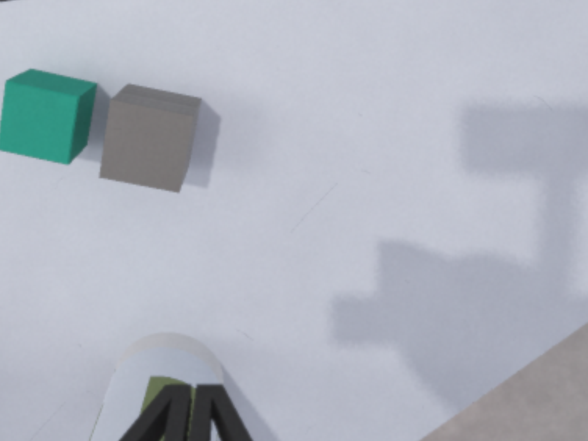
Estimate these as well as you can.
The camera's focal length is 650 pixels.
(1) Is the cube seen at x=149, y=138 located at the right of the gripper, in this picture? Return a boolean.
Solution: false
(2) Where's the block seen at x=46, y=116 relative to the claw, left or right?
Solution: left
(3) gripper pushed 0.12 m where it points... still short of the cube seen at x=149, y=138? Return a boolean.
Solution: true
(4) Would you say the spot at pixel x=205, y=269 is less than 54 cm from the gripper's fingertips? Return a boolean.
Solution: true
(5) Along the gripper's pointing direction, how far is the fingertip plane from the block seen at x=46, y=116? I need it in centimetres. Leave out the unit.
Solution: 19.6
